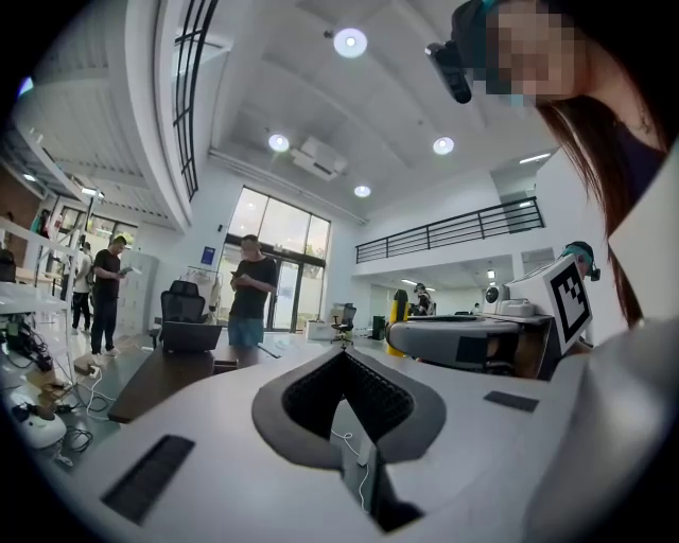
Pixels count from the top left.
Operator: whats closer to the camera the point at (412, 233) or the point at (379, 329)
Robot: the point at (412, 233)
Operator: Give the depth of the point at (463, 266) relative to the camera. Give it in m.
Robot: ~3.86 metres
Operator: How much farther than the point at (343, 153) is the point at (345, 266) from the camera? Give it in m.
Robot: ~1.83 metres
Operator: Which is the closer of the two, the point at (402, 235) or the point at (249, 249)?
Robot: the point at (249, 249)
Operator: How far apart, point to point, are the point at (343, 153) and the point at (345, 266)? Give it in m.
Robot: ~3.97 metres
